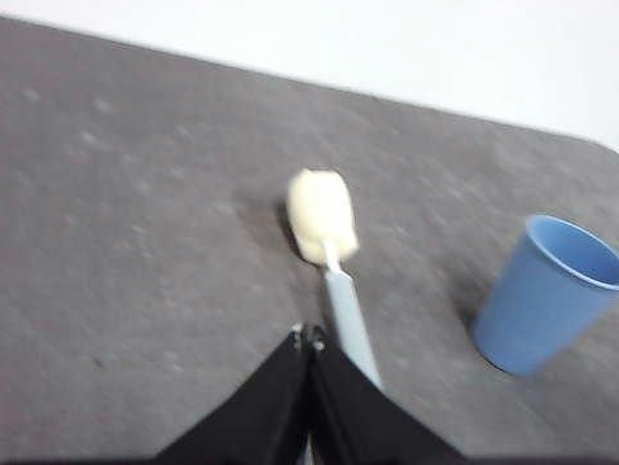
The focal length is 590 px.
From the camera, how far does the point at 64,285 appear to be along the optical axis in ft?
1.232

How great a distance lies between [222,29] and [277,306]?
462mm

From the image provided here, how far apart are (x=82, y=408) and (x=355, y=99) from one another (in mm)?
654

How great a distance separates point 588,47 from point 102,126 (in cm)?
78.5

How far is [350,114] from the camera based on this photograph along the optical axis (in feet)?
2.659

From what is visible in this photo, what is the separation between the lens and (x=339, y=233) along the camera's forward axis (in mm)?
483

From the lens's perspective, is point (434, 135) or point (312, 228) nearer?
point (312, 228)

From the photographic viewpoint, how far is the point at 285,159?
0.634 meters

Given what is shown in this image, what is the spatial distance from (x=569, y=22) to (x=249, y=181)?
0.637 meters

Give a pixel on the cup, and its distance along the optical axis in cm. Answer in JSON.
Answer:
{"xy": [551, 292], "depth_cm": 41.6}

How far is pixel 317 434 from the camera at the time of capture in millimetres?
108

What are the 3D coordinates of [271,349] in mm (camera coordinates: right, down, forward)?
(-26, 78, 395)

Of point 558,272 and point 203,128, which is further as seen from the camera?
point 203,128

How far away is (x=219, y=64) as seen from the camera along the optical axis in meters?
0.786

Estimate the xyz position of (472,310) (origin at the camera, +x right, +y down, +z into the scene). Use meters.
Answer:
(0.144, 0.069, 0.523)

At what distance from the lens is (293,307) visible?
1.435 ft

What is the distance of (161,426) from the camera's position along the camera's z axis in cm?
31.8

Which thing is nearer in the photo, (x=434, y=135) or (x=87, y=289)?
(x=87, y=289)
